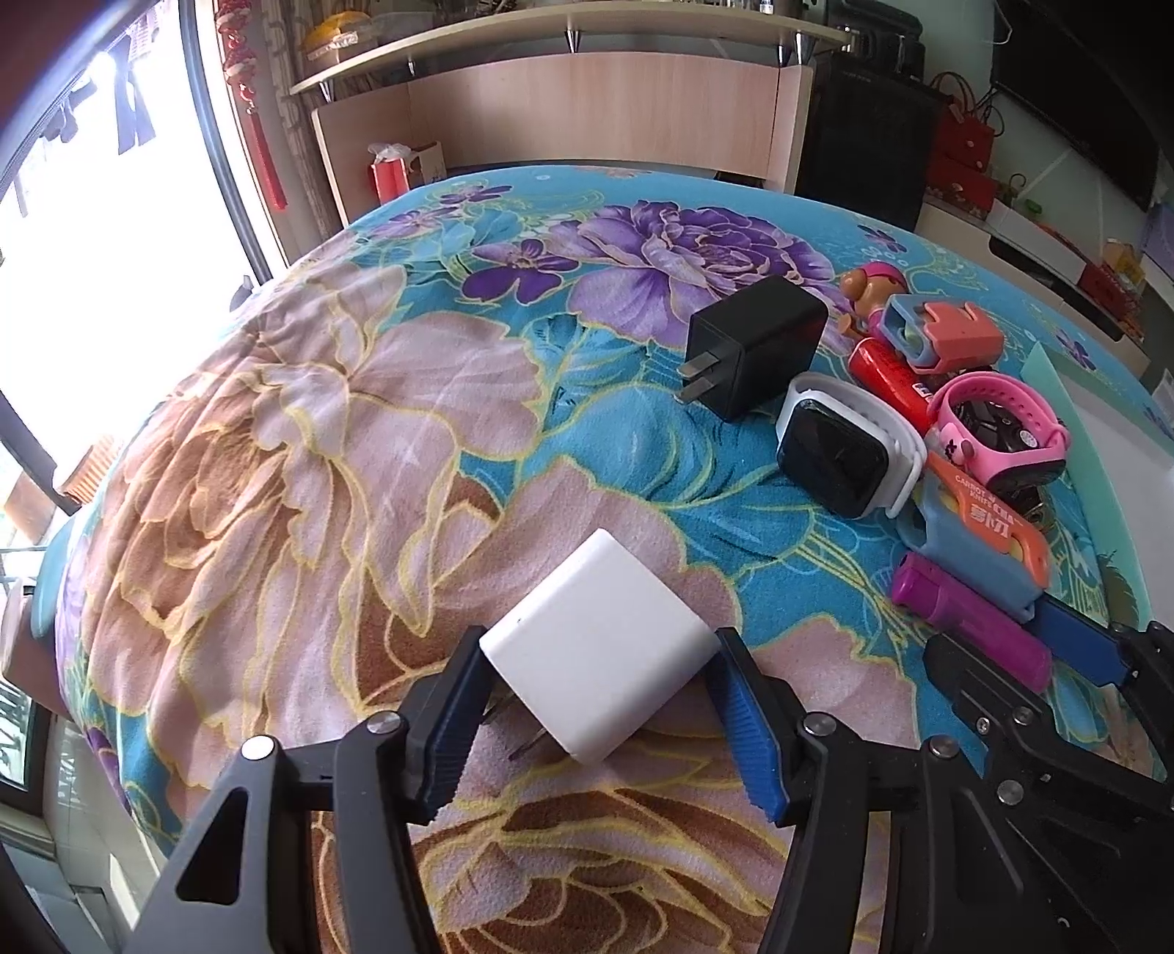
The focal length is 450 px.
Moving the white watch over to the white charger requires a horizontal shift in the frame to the left.
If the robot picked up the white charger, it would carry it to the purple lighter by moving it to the right in the frame.
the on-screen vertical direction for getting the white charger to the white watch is up
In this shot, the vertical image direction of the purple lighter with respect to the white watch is down.
